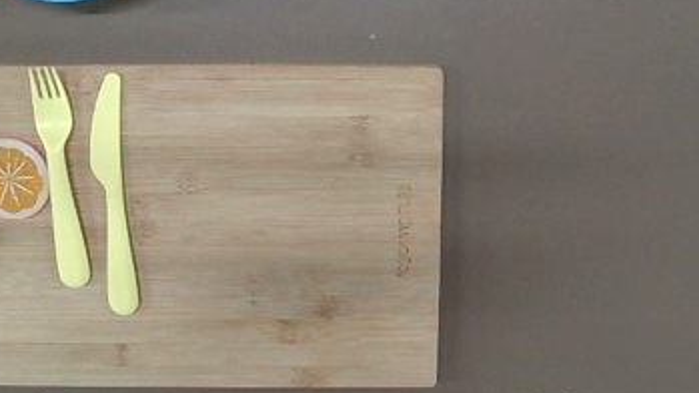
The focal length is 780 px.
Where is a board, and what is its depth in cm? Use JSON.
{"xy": [215, 227], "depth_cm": 55.2}
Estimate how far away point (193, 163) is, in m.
0.544
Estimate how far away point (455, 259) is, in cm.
56.7
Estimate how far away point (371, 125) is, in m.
0.541
